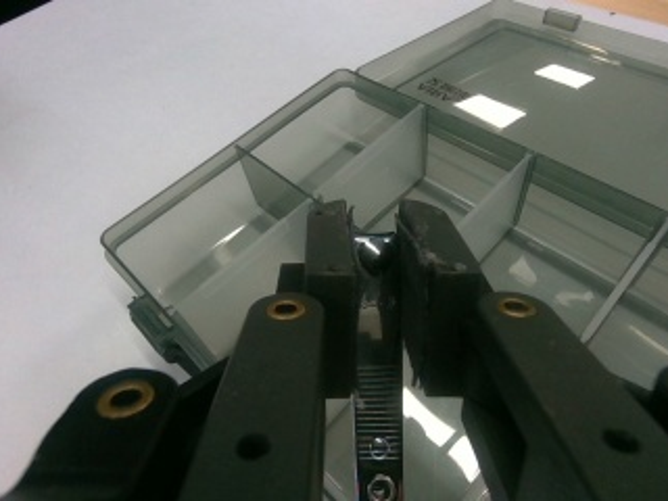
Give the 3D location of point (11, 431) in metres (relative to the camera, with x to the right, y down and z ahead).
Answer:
(-0.123, 0.069, 0.173)

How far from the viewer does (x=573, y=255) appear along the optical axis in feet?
0.592

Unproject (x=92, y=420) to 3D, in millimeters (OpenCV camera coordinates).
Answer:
(-30, 21, 57)

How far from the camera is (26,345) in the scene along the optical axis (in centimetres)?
19.5

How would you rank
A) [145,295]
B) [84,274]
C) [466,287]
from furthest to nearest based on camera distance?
[84,274], [145,295], [466,287]

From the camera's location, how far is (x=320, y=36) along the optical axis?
1.005ft

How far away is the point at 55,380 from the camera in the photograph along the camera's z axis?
0.183 meters

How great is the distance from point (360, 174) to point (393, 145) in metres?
0.020

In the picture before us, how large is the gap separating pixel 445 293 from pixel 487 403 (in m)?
0.019

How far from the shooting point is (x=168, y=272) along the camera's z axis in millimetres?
193

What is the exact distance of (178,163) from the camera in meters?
0.251

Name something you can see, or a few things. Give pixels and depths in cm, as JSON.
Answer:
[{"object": "nail clipper", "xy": [376, 418], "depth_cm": 9.5}]

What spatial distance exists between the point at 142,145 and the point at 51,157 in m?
0.058

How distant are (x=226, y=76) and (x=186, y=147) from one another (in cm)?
6.7

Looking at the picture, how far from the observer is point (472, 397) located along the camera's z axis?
0.253 ft

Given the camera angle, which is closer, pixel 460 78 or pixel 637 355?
pixel 637 355

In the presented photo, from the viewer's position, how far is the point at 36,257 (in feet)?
0.737

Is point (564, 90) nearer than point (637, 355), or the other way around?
point (637, 355)
